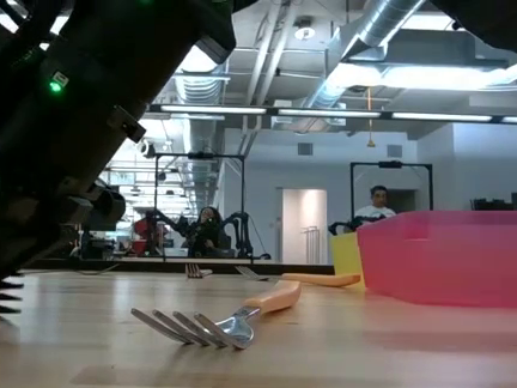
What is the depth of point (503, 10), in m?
0.301
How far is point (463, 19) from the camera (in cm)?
32.4
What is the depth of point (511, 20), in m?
0.307
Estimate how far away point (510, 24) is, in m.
0.310
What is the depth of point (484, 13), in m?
0.311
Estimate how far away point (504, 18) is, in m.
0.308
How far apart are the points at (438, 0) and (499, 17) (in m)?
0.048
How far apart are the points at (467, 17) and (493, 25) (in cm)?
2.1
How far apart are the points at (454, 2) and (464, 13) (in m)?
0.019
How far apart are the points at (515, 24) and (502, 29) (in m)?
0.009
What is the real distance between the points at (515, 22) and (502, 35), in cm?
1.5
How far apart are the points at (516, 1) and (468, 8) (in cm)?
3.2
